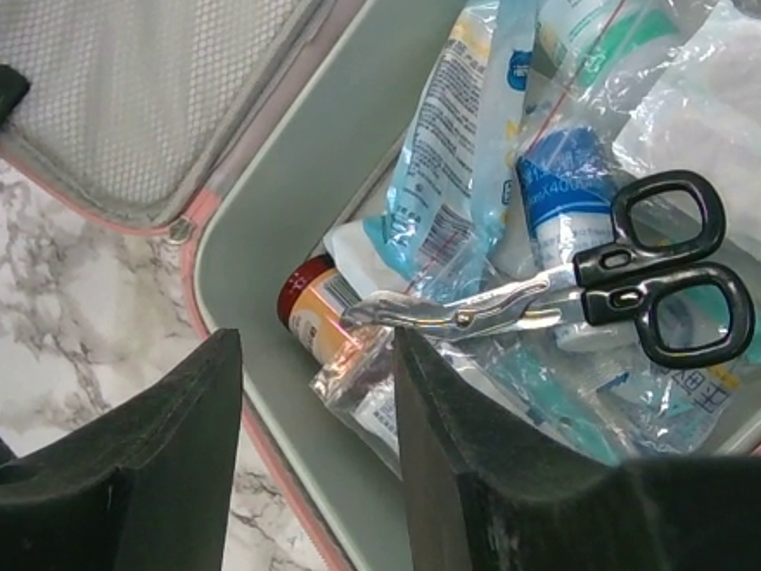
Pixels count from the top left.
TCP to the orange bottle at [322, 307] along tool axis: 8.9 cm.
